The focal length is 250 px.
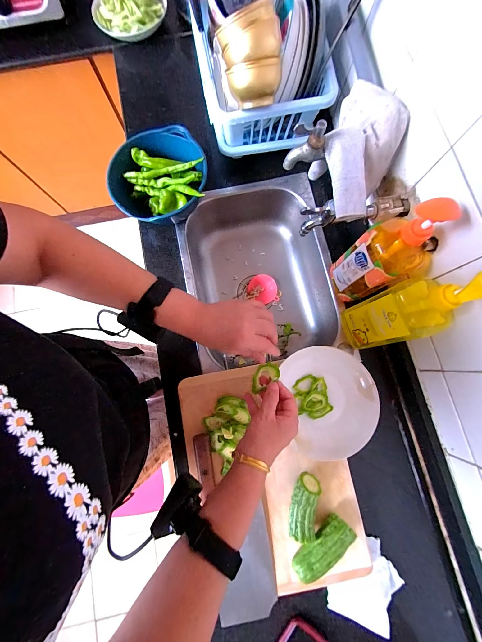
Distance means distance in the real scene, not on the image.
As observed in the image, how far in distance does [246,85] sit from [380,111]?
22.4 cm

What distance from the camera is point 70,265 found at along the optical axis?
287 millimetres

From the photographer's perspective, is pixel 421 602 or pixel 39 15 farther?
pixel 39 15

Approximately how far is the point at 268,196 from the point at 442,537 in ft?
2.750

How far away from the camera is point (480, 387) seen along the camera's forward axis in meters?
0.419

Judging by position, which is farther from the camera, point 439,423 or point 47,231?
point 439,423

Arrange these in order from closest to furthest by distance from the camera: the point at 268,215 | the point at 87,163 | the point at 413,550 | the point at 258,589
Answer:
the point at 258,589 → the point at 413,550 → the point at 268,215 → the point at 87,163

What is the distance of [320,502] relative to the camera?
18.59 inches

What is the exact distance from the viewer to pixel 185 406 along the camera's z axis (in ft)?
1.604

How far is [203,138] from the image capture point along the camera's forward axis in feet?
2.195

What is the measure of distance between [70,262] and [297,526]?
20.78 inches

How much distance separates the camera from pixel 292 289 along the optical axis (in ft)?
2.375

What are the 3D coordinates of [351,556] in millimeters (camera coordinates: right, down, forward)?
(203, 434, 454)

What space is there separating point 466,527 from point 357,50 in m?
0.925

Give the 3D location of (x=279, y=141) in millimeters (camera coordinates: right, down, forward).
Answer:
(93, -430, 589)

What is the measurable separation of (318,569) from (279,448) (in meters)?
0.257

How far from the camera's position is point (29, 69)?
80.1 cm

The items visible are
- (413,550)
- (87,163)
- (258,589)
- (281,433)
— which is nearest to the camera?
(281,433)

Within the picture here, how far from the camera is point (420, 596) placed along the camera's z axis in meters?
0.478

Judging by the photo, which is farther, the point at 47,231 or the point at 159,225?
the point at 159,225

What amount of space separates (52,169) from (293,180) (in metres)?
1.243

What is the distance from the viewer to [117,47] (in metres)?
0.741

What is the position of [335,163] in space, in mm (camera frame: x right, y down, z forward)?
(147, -246, 385)
